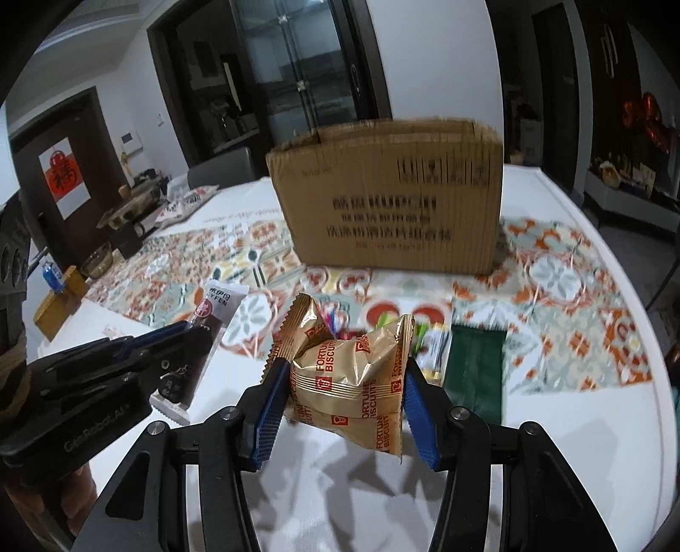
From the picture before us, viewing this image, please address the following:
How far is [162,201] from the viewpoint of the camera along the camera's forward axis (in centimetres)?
73.1

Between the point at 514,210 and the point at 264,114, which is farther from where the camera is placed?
the point at 264,114

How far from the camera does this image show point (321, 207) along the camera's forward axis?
262mm

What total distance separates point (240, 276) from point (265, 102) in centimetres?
154.3

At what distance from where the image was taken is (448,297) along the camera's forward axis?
0.26 metres

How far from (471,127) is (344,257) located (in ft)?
0.79

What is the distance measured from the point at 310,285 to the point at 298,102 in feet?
4.92

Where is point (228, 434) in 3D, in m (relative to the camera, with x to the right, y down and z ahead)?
(-0.034, 0.041, 0.063)

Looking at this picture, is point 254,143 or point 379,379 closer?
point 379,379

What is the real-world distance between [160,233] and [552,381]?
95.1 centimetres

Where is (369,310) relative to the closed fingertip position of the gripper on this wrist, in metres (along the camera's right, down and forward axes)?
(0.025, -0.018, 0.135)

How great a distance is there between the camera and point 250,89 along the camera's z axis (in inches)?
48.35

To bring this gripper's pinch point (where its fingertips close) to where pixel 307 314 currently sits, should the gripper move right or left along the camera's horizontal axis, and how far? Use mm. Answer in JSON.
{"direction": "left", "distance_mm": 18}

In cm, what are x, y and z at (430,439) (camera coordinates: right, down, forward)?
(2.6, 4.3, 6.6)

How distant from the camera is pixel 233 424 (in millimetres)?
67

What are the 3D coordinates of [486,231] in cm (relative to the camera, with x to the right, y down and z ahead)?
(13.6, -5.9, 21.9)

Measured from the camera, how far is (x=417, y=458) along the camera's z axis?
0.501ft

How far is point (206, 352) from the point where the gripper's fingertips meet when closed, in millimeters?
85

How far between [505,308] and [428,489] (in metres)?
0.18

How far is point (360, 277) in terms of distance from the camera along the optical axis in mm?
306

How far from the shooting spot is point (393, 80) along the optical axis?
972mm

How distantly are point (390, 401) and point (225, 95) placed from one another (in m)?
3.60

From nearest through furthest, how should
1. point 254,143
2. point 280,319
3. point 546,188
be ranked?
point 280,319, point 546,188, point 254,143

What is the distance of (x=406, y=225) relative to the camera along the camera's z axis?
0.810 feet

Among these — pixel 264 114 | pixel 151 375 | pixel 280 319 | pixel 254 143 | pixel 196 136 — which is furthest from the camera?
pixel 254 143

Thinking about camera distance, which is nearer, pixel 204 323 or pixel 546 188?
pixel 204 323

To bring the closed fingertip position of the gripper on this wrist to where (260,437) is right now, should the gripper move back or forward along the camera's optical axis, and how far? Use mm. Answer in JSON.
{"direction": "back", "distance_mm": 62}
